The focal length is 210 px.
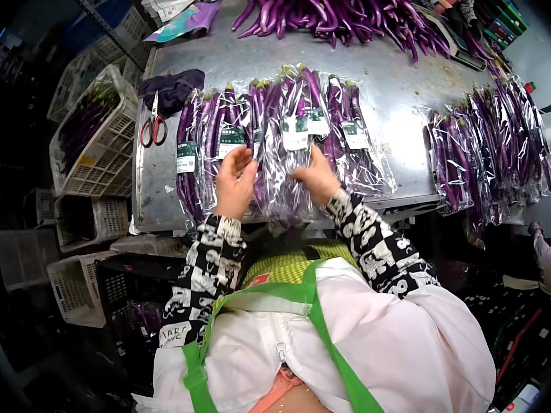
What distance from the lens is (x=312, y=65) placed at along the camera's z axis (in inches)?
21.78

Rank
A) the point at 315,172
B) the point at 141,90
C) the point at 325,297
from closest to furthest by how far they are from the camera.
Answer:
the point at 325,297 < the point at 315,172 < the point at 141,90

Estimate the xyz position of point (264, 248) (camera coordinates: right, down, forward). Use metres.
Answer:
(-0.072, 0.263, 1.319)

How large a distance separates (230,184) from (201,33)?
74.5cm

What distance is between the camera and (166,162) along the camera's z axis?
0.545 meters

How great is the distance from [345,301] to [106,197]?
58.73 inches

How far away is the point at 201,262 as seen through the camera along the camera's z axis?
1.077ft

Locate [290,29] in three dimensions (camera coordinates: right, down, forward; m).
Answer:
(0.053, -0.635, 0.559)

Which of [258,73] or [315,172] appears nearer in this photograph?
[315,172]

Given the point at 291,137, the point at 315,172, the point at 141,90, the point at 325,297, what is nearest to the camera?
the point at 325,297

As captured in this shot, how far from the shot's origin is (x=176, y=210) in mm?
536

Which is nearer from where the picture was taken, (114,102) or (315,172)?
(315,172)

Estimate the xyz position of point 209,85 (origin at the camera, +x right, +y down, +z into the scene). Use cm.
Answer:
(-20.2, -37.2, 55.4)

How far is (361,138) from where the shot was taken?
48.5 centimetres

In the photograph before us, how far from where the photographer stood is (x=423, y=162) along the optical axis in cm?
54.6

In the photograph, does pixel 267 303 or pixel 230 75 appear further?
pixel 230 75

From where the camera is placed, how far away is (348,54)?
56.9cm

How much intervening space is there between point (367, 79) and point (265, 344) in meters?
0.737

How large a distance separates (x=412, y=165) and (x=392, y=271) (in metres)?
0.396

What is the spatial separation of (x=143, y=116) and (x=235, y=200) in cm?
51.4

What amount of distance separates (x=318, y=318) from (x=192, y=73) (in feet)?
2.302

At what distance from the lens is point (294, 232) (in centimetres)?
132.3

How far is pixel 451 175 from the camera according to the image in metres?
0.500
